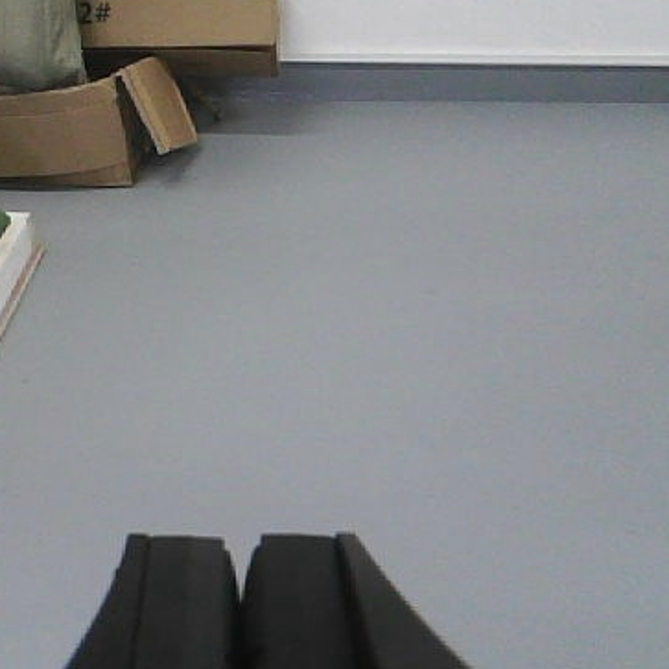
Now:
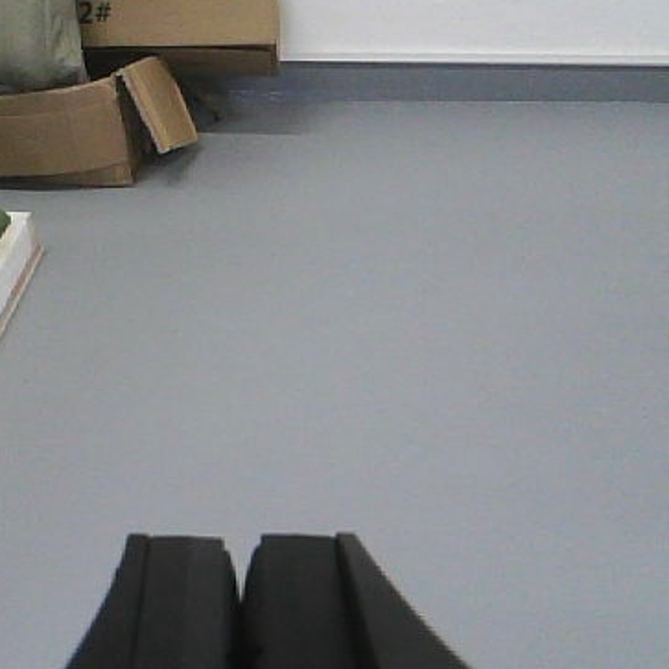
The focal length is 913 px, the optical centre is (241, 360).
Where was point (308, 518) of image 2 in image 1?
[308, 518]
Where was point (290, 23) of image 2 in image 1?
[290, 23]
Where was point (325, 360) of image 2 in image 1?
[325, 360]
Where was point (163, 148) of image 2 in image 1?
[163, 149]
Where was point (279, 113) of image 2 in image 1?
[279, 114]
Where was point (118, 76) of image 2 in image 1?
[118, 77]
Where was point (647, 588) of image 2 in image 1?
[648, 588]
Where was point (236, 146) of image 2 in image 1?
[236, 147]
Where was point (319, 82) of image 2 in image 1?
[319, 82]
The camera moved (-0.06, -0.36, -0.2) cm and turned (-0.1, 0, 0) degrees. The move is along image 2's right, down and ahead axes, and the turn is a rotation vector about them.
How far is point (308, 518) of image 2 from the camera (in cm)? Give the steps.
Same point in image 1: (308, 518)
Lens distortion: small
With the camera's turn undone = (308, 518) rotated by (0.1, 0, 0) degrees = (308, 516)
Parallax in y = 516 - 518 = -2 px, too small to triangulate
Estimated depth ≈ 134.4 cm
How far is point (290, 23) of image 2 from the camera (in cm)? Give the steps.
Same point in image 1: (290, 23)
Lens distortion: small
With the camera's turn undone = (290, 23) rotated by (0.1, 0, 0) degrees = (290, 21)
Parallax in y = 21 - 23 = -2 px, too small to triangulate
Estimated depth ≈ 250.4 cm
